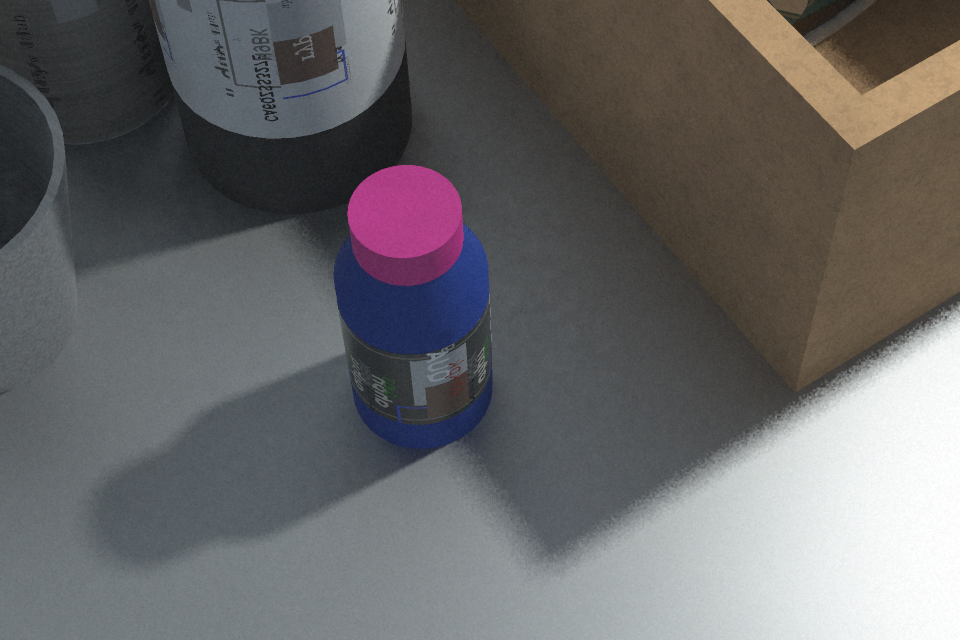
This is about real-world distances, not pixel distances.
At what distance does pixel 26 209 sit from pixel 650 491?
21.2cm

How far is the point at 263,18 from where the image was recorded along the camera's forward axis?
507 millimetres

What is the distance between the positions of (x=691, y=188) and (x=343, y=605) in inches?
6.29

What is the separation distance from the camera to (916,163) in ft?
1.551

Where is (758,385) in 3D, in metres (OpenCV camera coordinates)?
(0.085, 0.020, 0.548)

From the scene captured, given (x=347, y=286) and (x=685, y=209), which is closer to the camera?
(x=347, y=286)

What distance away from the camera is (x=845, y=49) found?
0.614m

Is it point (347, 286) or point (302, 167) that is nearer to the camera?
point (347, 286)

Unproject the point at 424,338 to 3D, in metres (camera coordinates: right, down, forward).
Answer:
(-0.015, 0.005, 0.487)

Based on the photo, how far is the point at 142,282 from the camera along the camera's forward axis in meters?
0.574

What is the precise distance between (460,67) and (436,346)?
0.157 metres

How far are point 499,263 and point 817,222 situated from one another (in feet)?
0.413

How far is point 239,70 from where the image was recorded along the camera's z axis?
527 millimetres

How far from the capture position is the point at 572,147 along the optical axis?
598mm

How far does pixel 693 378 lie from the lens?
1.805 feet

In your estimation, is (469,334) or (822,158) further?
(469,334)

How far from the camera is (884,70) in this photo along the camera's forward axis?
0.609 meters

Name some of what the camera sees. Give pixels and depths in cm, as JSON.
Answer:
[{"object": "bottle", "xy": [414, 309], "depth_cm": 48.1}]
